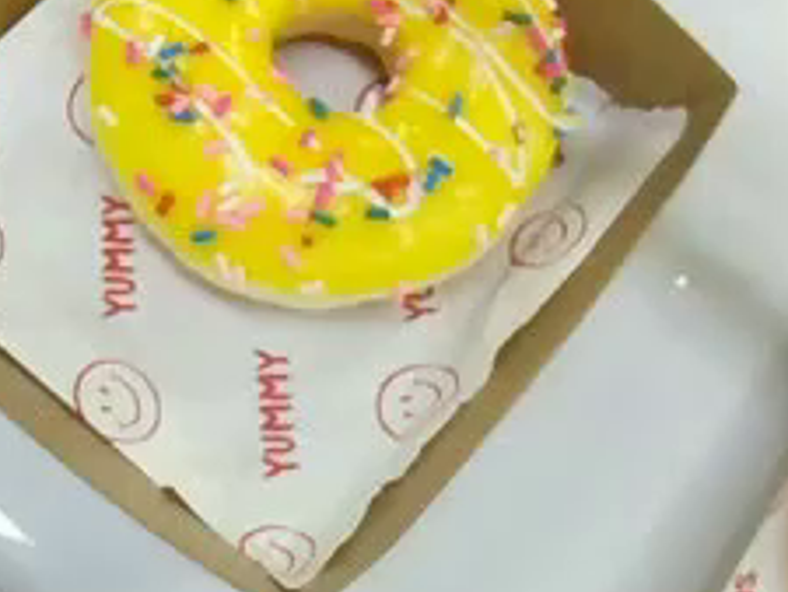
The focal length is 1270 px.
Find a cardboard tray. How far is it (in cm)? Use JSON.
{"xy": [628, 47], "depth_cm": 24.9}
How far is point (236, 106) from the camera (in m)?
0.223
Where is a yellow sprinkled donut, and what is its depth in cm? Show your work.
Position in the image: (285, 197)
Edge pixels: (94, 102), (561, 55)
Span in pixels = sqrt((561 - 94)^2 + (102 - 55)^2) = 469 px
Physical span ≈ 8.9 cm
Depth = focal length * physical span / span in pixels = 1270 * 8.9 / 469 = 24.1 cm
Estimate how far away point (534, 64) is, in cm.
23.2
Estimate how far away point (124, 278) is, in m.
0.249
